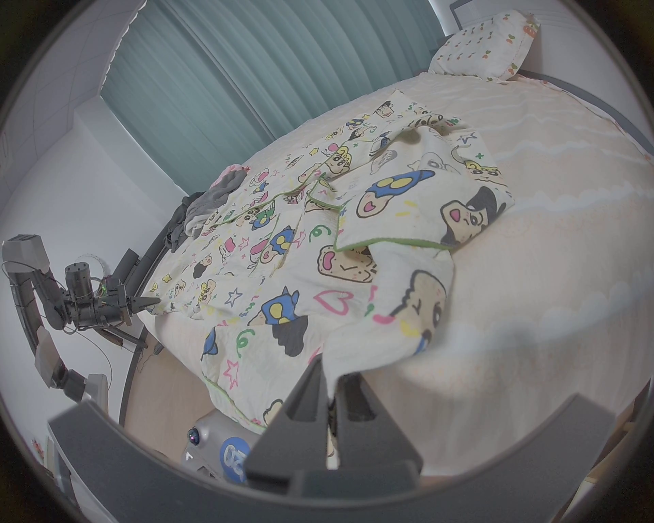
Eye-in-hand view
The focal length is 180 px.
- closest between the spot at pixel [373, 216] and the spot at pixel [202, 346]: The spot at pixel [373, 216].
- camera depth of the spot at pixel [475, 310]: 2.7 in.
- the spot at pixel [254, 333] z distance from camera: 4.8 in.
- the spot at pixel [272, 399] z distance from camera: 3.6 in.
